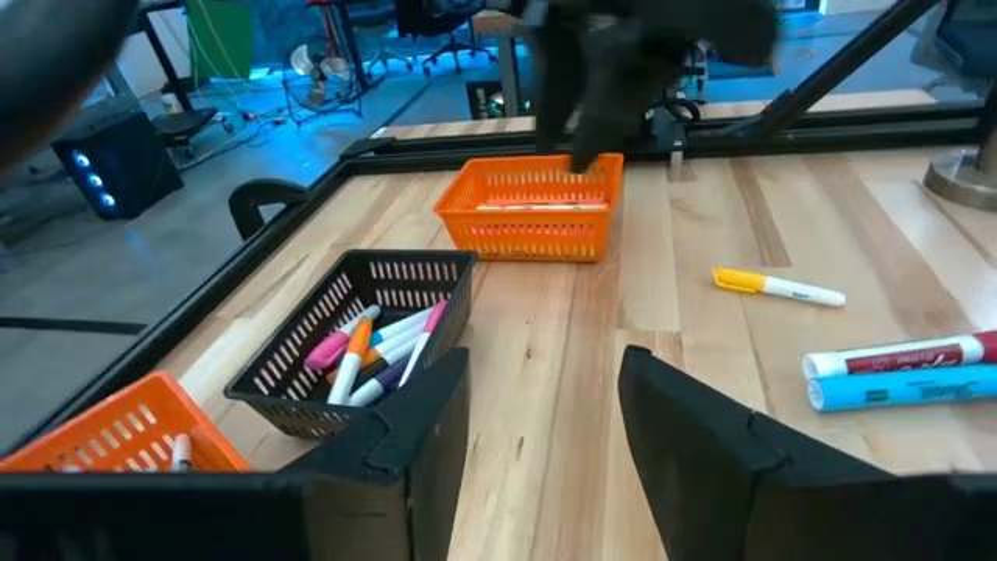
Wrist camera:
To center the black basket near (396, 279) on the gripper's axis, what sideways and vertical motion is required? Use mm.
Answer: The gripper should go 94 mm to the left and 75 mm down.
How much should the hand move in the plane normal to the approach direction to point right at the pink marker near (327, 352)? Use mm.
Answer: The sideways and vertical offset from the gripper's axis to the pink marker near (327, 352) is 129 mm to the left and 105 mm down.
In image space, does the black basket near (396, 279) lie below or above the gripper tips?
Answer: The black basket near (396, 279) appears above the gripper tips in the photo.
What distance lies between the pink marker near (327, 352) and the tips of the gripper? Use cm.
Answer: It's 26.9 cm.
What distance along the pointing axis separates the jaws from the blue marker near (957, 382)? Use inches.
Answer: 5.4 in from the fingertips.
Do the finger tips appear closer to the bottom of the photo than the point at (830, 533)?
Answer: No.
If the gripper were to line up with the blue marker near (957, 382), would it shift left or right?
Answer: Right for the blue marker near (957, 382).
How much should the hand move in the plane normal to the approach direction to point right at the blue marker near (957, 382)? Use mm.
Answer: In gripper coordinates, pointing the fingers straight at the blue marker near (957, 382) calls for a shift of 231 mm to the right and 84 mm down.
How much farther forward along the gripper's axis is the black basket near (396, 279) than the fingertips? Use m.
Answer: About 0.277 m along the axis.
